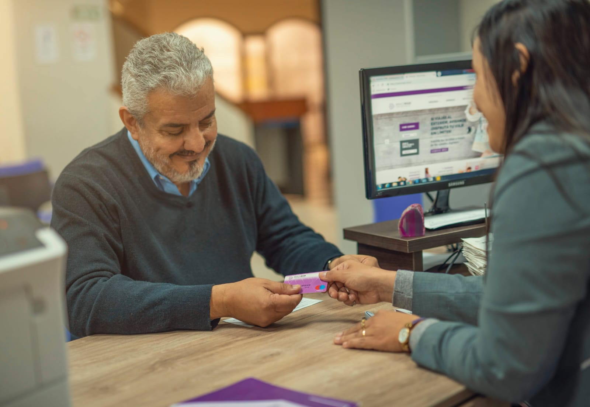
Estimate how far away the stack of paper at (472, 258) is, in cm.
139.6
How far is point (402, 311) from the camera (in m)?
1.29
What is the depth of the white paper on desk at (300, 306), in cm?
136.1
